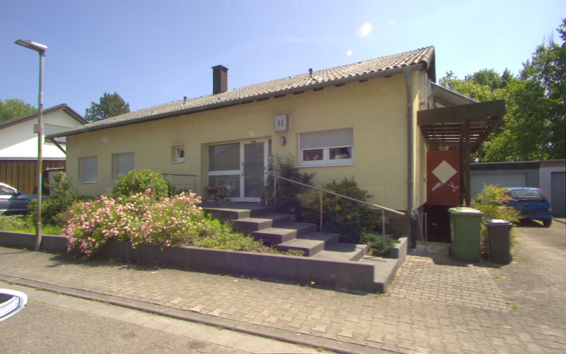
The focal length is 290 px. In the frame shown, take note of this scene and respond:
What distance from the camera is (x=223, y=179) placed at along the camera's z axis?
10.3 meters

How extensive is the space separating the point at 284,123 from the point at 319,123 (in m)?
1.05

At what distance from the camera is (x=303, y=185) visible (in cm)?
711

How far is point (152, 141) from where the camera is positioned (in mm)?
11608

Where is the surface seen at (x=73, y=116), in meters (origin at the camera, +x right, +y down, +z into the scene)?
(-15.05, -4.51, 20.77)

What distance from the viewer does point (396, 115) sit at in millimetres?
7178

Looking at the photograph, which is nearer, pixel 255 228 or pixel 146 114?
pixel 255 228

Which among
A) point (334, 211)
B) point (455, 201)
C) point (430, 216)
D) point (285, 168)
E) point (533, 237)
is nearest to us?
point (334, 211)

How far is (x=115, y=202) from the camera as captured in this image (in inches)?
295

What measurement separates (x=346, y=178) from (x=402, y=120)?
1918 millimetres

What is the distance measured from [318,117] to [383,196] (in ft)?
9.00

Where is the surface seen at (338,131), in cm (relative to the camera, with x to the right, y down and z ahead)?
(153, -136, 807)

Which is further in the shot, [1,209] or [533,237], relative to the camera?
[1,209]

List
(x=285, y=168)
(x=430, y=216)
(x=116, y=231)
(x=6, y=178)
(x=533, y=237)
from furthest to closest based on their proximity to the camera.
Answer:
(x=6, y=178)
(x=430, y=216)
(x=533, y=237)
(x=285, y=168)
(x=116, y=231)

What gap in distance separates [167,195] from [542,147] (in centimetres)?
3157

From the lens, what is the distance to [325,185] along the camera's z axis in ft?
26.4

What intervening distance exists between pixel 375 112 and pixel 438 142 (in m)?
6.48

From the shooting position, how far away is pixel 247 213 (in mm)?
6478

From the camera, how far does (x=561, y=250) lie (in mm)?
7161

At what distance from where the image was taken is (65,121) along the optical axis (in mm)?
20343

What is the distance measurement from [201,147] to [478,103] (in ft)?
27.9

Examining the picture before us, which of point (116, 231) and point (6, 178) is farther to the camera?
point (6, 178)

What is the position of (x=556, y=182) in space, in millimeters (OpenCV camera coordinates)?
(13817, 15, 14624)
